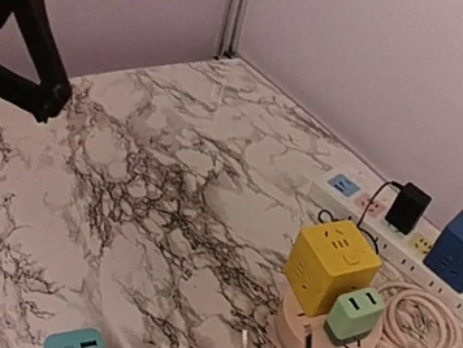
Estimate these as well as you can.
Q: Would the yellow cube at (333, 261) mostly fit inside a crop of the image's right half?
A: yes
Q: Which side of the yellow cube at (333, 261) needs a block so the smaller adapter at (411, 202) can't slide sideways into it, left or right, from the camera's view?
A: right
Q: Which half of the photo, left or right, would you crop off to keep the teal socket block at (354, 317)?
A: left
